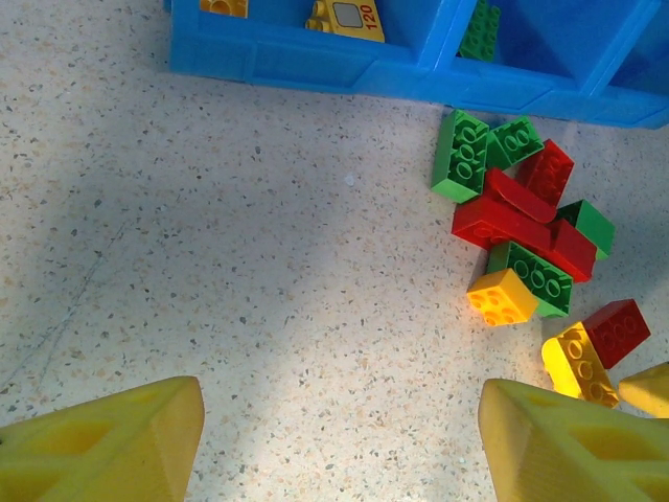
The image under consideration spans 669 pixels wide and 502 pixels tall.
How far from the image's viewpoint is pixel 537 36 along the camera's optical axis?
1.118 ft

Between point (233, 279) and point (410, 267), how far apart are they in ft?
0.387

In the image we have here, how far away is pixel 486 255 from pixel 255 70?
205 millimetres

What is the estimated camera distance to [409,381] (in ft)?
0.830

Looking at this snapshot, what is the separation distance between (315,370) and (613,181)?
35.7 cm

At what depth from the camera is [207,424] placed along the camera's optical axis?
20.3 centimetres

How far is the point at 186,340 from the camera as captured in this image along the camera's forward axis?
0.209m

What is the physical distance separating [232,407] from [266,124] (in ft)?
0.557

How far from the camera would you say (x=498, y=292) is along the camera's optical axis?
0.263 m

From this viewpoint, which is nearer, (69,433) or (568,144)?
(69,433)

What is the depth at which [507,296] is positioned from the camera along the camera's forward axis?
0.261 meters

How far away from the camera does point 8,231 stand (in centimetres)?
19.1

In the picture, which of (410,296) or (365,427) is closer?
(365,427)

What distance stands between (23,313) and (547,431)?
0.214m

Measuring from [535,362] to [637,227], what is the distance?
204mm

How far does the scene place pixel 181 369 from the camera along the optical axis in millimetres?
205

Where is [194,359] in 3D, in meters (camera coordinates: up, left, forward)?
(-0.056, 0.072, 0.208)

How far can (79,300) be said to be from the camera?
0.195 m

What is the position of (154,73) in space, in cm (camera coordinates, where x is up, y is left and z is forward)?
(10.5, 10.7, 24.0)

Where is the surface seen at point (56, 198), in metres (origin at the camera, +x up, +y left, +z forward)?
(0.026, 0.140, 0.203)

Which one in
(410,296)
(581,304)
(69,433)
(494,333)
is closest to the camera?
(69,433)

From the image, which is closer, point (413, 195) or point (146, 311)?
point (146, 311)

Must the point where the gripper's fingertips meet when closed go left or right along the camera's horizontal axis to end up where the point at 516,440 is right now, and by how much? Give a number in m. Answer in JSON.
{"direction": "right", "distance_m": 0.032}

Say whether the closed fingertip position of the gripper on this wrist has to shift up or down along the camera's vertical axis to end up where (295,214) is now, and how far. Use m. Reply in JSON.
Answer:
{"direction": "up", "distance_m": 0.056}

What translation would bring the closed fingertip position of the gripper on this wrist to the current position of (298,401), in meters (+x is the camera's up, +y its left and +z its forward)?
(-0.049, 0.021, 0.130)

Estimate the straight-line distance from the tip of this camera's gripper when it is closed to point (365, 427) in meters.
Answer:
0.158

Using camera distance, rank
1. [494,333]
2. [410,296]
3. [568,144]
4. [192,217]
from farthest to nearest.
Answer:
[568,144]
[494,333]
[410,296]
[192,217]
